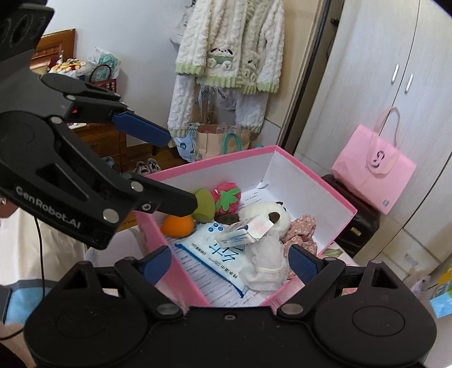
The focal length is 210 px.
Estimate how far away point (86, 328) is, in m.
0.04
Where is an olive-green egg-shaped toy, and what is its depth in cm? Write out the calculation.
Location: (205, 205)
Endpoints: (202, 223), (206, 189)
Size in pixels = sqrt((206 - 202)^2 + (223 - 189)^2) = 34 px
Actual size ≈ 5.5 cm
Depth = focal length * actual size / size in pixels = 210 * 5.5 / 34 = 34.0 cm
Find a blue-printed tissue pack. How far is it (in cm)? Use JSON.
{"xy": [215, 252], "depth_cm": 30.1}
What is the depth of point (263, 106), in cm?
115.7
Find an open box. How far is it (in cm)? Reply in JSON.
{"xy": [308, 181], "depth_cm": 36.7}
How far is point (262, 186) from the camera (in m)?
0.45
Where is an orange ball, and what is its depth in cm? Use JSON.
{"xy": [177, 226], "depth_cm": 29.7}
